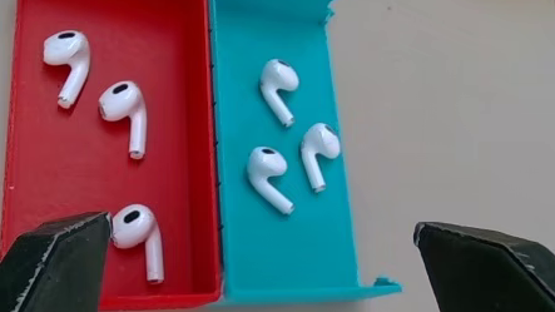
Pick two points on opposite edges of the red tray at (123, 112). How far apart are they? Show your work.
Physical span ≈ 8.0 cm
Edge pixels: (10, 106), (211, 117)
Span in the image = √((211 - 10)² + (117 - 106)²) = 201 px
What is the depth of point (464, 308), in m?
0.09
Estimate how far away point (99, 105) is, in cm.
20.5
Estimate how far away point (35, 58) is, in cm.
20.6
